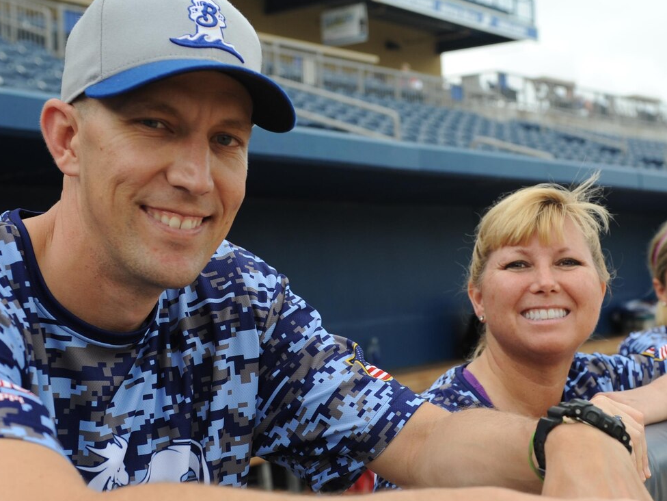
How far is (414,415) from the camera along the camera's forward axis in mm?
1641

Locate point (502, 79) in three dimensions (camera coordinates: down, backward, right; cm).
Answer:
(-372, -1921, 371)

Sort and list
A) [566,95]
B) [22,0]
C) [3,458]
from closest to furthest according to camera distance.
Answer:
[3,458]
[22,0]
[566,95]

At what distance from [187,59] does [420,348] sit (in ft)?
29.2

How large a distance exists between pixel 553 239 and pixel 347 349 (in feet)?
2.03

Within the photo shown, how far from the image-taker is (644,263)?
13553 mm

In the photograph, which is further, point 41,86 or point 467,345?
point 467,345

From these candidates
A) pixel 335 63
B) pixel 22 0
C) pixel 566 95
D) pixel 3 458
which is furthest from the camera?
pixel 566 95

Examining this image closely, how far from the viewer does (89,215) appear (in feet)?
4.62

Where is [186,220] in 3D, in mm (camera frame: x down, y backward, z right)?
(-47, -1425, -230)

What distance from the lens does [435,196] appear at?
9818 millimetres

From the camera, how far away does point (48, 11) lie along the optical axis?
1002 centimetres

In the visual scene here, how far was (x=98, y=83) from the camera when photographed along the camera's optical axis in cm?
140

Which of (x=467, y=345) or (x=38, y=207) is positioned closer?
(x=38, y=207)

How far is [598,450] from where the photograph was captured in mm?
1203

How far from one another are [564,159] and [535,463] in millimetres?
12107

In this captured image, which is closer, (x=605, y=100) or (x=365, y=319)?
(x=365, y=319)

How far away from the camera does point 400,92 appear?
16089 millimetres

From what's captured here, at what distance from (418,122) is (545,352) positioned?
11491 mm

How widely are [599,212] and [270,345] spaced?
999mm

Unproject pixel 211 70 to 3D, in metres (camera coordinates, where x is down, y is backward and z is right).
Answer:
(-0.28, -1.42, -0.19)

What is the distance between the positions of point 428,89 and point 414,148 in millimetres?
9540

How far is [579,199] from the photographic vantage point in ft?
7.12
